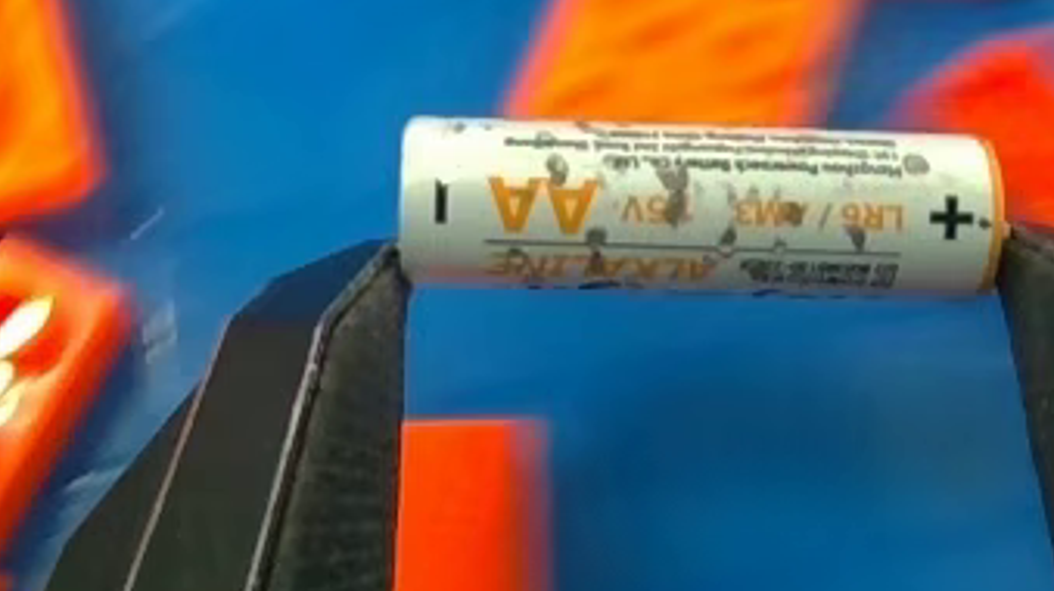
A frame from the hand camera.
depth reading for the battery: 10 centimeters
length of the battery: 5 centimeters
